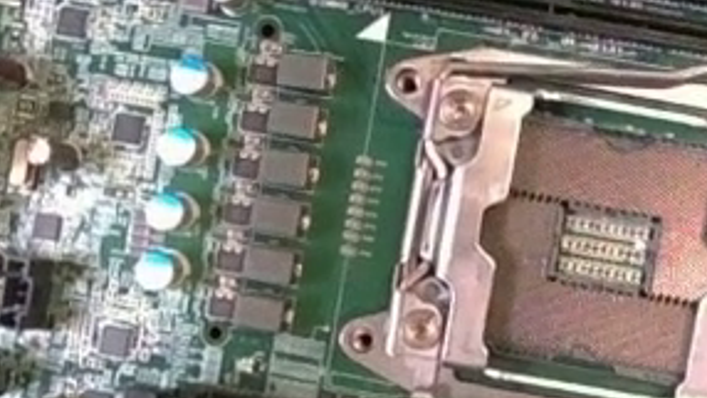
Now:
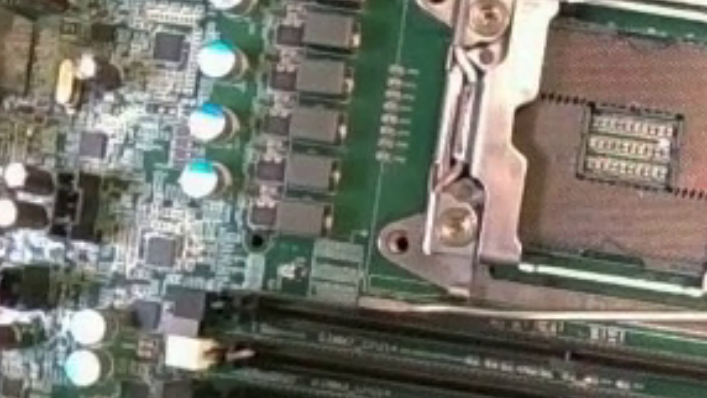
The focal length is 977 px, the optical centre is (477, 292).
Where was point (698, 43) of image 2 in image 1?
[677, 143]
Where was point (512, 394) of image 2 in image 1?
out of view
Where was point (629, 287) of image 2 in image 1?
[599, 396]
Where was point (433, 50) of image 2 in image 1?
[403, 142]
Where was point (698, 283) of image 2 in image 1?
[670, 393]
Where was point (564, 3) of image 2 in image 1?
[539, 99]
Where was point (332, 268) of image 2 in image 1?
[292, 364]
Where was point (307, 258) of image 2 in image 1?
[267, 352]
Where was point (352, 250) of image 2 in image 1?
[313, 347]
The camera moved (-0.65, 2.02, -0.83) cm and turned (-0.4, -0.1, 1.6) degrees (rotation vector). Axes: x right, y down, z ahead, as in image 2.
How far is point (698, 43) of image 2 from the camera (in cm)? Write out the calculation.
Match in image 1: (677, 143)
Lens distortion: small
Corrected for the turn = (677, 143) rotated by (0.4, 0.1, -1.6) degrees = (675, 130)
Disparity in y = 130 − 43 = 87 px
Pixels from centre = 130 − 292 = -162 px
Depth = (focal length × move down − pixels from centre × move ahead) ÷ disparity = (977 × 2.02 − (-162) × (-0.83)) ÷ 87 = (1973.54 − 134.46) ÷ 87 = 1839.08 ÷ 87 = 21.1 cm
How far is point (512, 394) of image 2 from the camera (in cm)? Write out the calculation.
Match in image 1: out of view, so can't triangulate
Depth by eye ≈ 21.2 cm
